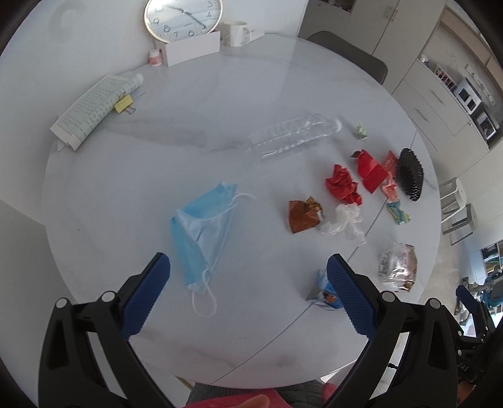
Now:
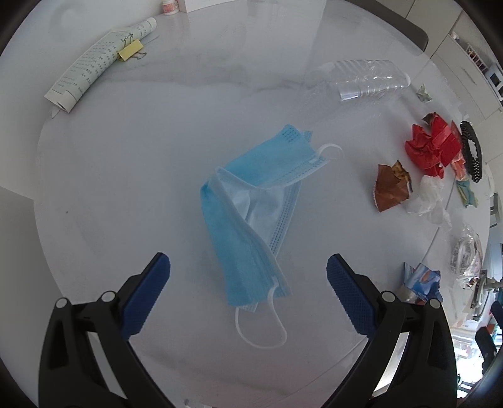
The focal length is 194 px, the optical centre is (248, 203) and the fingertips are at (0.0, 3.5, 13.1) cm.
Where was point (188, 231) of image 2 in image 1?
[162, 246]
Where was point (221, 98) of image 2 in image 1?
[186, 157]
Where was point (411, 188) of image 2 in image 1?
[323, 215]
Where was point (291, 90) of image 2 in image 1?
[236, 149]
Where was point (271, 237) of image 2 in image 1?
[213, 249]
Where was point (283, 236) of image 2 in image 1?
[221, 249]
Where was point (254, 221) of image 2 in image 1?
[202, 240]
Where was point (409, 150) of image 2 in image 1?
[328, 185]
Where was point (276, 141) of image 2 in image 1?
[211, 193]
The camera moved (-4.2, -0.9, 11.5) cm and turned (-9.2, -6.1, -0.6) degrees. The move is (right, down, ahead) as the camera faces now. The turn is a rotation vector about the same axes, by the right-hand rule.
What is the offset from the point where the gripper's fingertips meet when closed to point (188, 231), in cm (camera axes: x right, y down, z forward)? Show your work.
Match in image 1: (162, 246)
Lens distortion: too large to triangulate
Depth by eye ≈ 17.3 cm
Right of the camera ≈ -5.6 cm
Down from the camera ≈ 2.6 cm
Offset = (right, down, depth) − fingertips = (-5.6, 2.6, 17.3) − (0.0, 3.5, 13.1) = (-5.6, -0.9, 4.2) cm
Between the fingers? no
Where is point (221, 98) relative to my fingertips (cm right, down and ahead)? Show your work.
Match in image 1: (186, 157)
Lens distortion: too large to triangulate
Depth by eye ≈ 20.8 cm
Right of the camera ≈ -3.3 cm
Down from the camera ≈ -12.8 cm
Offset = (right, down, depth) − fingertips = (-3.3, -12.8, 20.8) − (0.0, 3.5, 13.1) = (-3.3, -16.3, 7.7) cm
Between the fingers? no
